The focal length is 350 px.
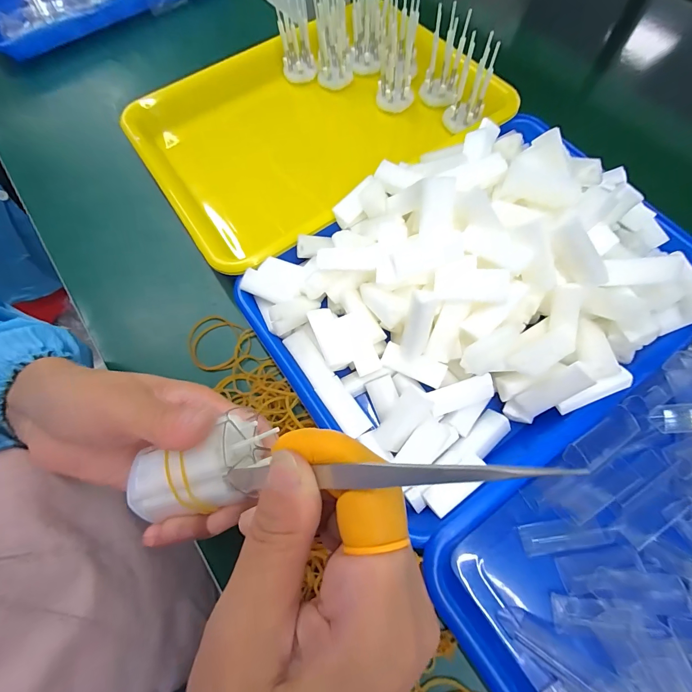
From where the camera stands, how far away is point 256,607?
0.325 ft

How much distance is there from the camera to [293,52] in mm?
387

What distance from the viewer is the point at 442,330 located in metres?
0.238

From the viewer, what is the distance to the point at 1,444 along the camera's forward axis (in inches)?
7.42

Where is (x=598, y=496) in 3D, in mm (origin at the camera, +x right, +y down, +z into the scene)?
(167, 99, 230)

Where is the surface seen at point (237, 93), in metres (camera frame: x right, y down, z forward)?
(-0.123, -0.286, 0.395)

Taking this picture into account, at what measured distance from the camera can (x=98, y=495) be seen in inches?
8.72

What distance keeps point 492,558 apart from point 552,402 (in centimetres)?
11.2

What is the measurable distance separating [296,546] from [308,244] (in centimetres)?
22.9

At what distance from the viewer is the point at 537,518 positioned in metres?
0.233

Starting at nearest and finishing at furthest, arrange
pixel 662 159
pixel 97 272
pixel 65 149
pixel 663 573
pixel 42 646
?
pixel 42 646
pixel 663 573
pixel 65 149
pixel 97 272
pixel 662 159

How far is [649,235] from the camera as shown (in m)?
0.281

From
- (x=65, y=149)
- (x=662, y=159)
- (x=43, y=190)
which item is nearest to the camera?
(x=65, y=149)

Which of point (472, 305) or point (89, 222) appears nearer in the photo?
point (472, 305)

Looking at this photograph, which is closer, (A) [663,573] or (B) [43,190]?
(A) [663,573]

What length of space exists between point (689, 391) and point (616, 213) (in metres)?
0.134

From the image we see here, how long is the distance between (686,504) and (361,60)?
1.639 ft

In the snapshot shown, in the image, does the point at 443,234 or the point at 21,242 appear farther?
the point at 21,242

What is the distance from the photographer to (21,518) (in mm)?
175

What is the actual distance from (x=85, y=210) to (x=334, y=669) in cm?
79.5

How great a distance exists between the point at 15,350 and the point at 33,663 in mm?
166

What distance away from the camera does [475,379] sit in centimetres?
24.1

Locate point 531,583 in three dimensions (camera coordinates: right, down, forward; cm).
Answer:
(11.9, 15.3, 22.4)
